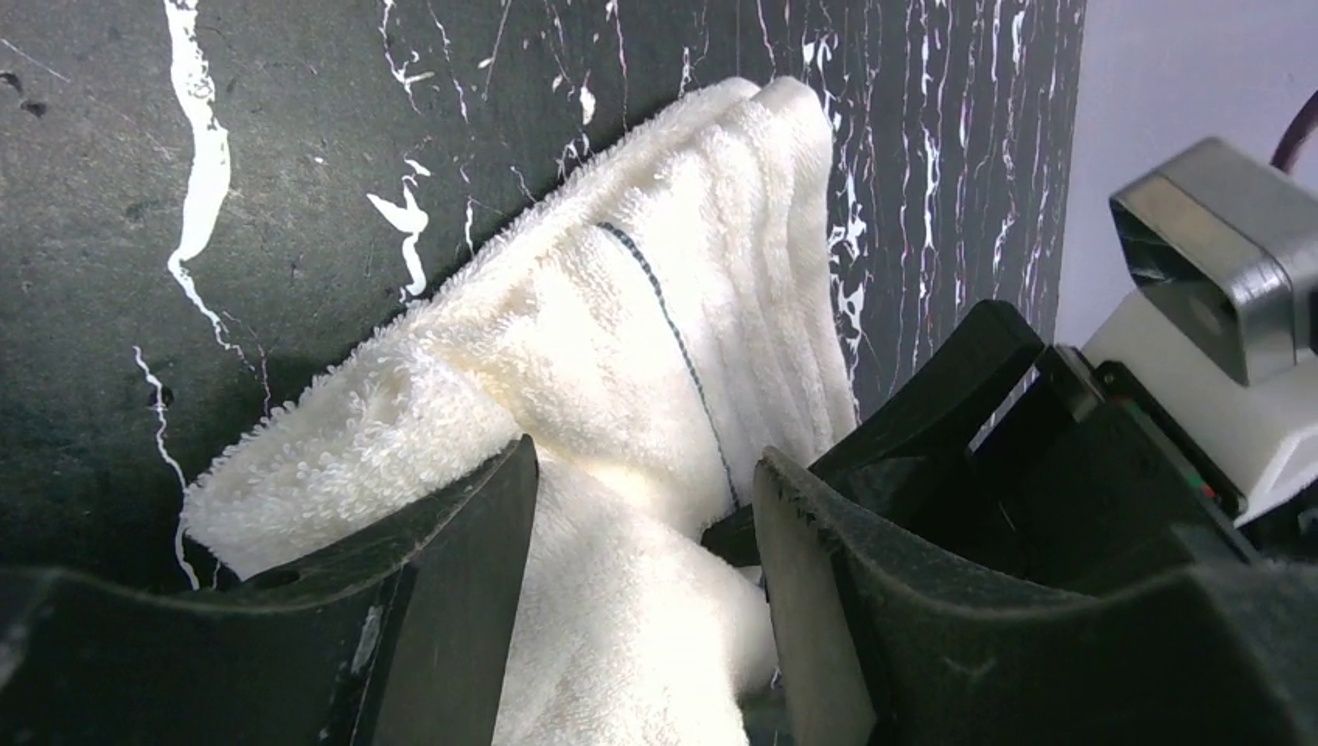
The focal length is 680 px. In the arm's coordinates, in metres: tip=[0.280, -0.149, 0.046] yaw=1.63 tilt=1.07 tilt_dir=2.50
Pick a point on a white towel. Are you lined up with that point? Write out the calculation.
White towel: at (652, 311)
Going straight down, the gripper lands at: (580, 450)
Gap right in the picture ≈ 0.025 m
Gap up in the picture ≈ 0.033 m
Picture right, in the arm's axes = (cos(yaw), sin(yaw)) = (cos(1.63), sin(1.63)) = (-0.059, 0.998)
Picture up, in the arm's axes = (-sin(yaw), cos(yaw)) = (-0.998, -0.059)
Move = gap right × picture right + gap up × picture up = 0.025 × (-0.059, 0.998) + 0.033 × (-0.998, -0.059) = (-0.034, 0.023) m
Goal = tip + move = (0.280, -0.149) + (-0.034, 0.023) = (0.246, -0.126) m
Distance to move = √((-0.034)² + 0.023²) = 0.041 m
Lined up (within 0.02 m)? 0.041 ≥ 0.02, so no
